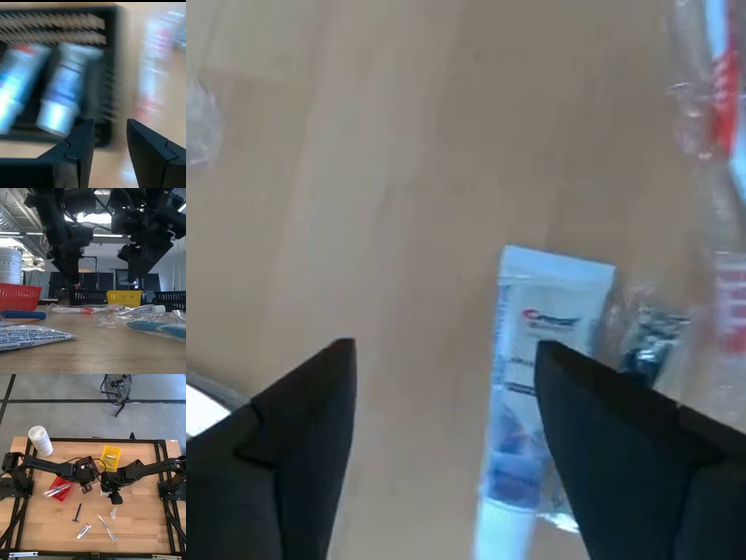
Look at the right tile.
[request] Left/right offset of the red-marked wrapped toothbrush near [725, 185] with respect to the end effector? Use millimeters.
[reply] 97 mm to the right or so.
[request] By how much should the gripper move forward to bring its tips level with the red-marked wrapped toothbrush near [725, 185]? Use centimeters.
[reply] 7.2 cm or so.
